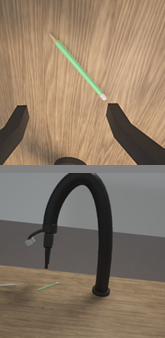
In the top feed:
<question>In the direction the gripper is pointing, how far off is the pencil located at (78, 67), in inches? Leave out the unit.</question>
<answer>4.3</answer>
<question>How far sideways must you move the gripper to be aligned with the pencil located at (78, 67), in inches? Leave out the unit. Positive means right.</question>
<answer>+0.7</answer>
